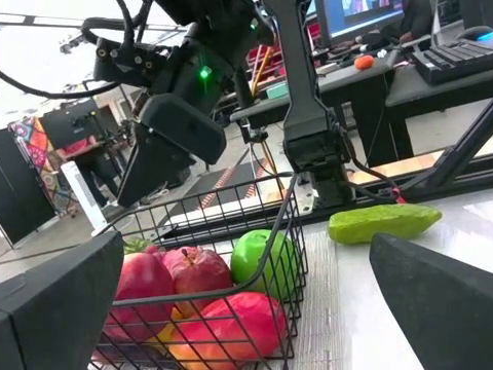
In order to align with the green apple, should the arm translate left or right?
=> right
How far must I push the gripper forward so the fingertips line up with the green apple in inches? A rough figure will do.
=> 9 inches
